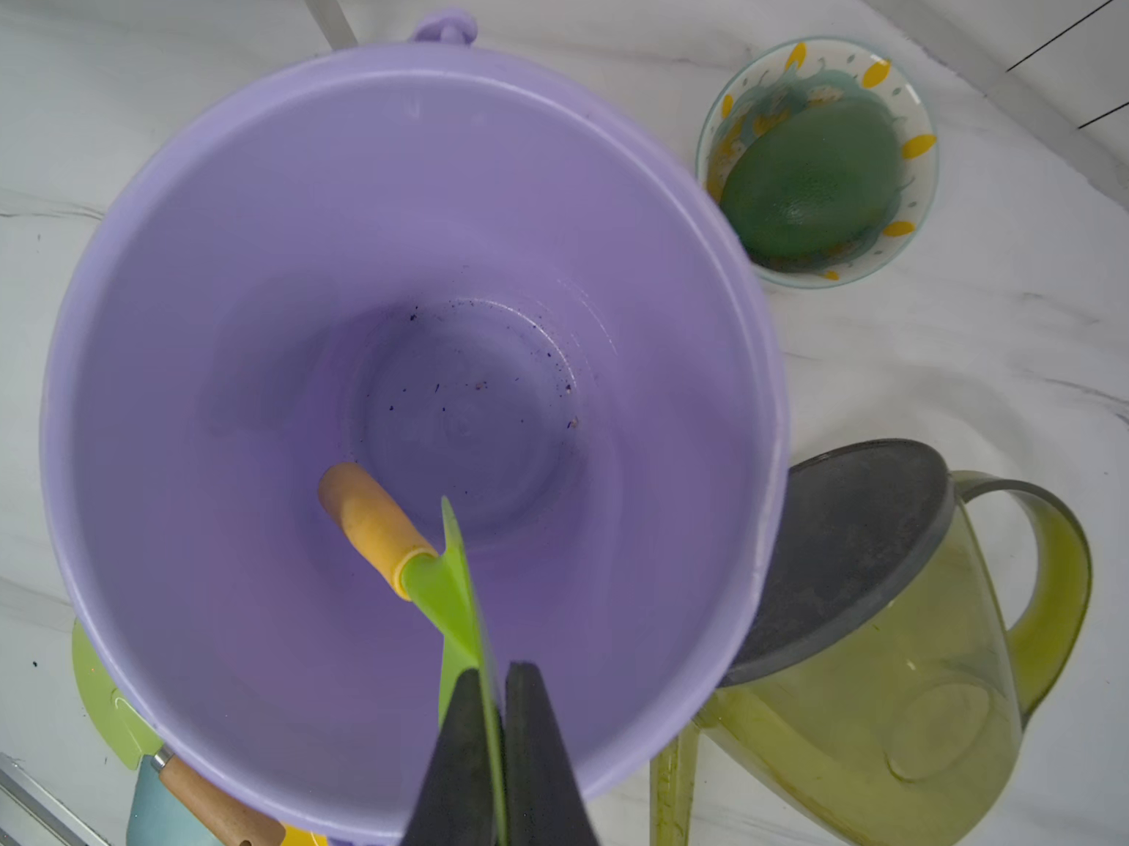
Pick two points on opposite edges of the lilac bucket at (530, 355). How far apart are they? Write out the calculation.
Physical span ~ 20.6 cm
Edge pixels: (57, 551), (771, 328)
Apparent span = sqrt((771 - 57)**2 + (551 - 328)**2) = 748 px
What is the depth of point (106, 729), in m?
0.30
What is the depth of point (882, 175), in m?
0.25
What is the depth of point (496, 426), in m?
0.26
